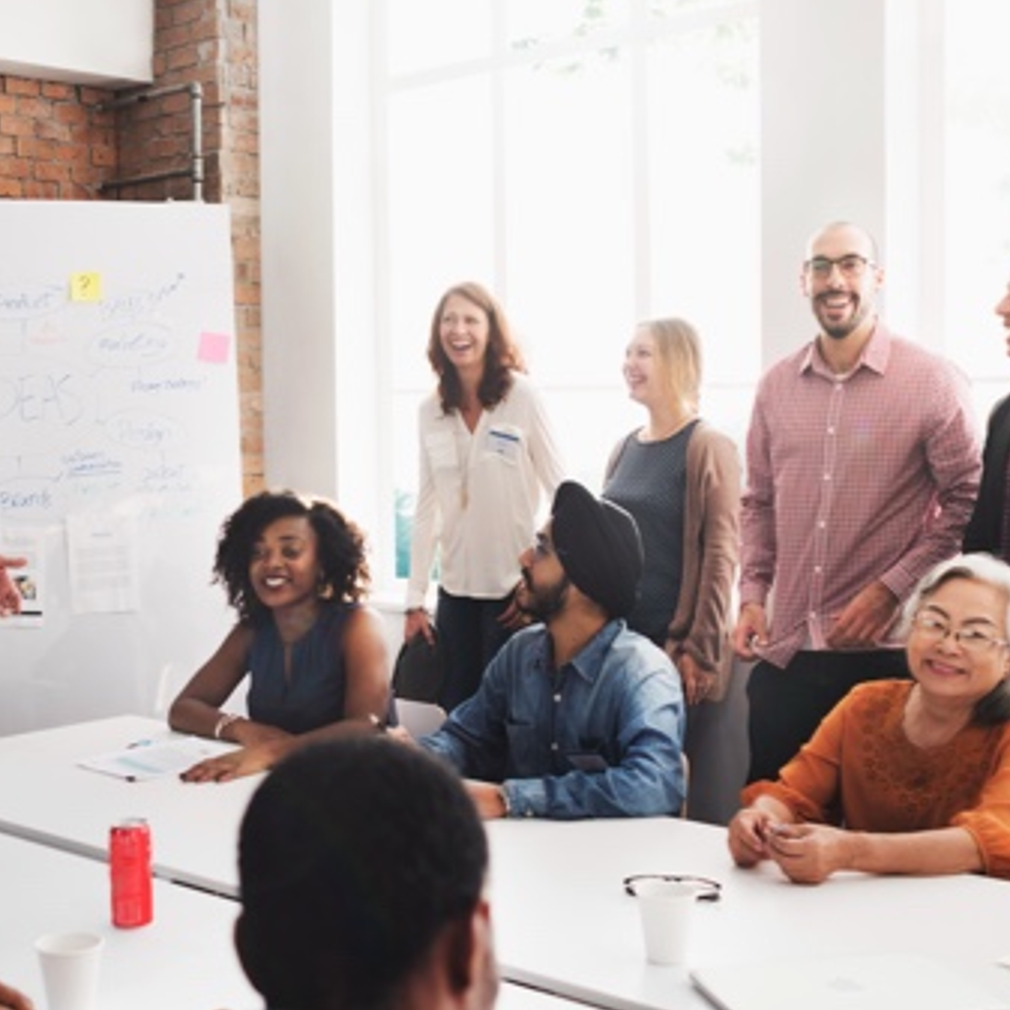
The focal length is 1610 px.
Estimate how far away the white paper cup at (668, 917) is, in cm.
210.2
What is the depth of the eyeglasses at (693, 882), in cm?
239.1
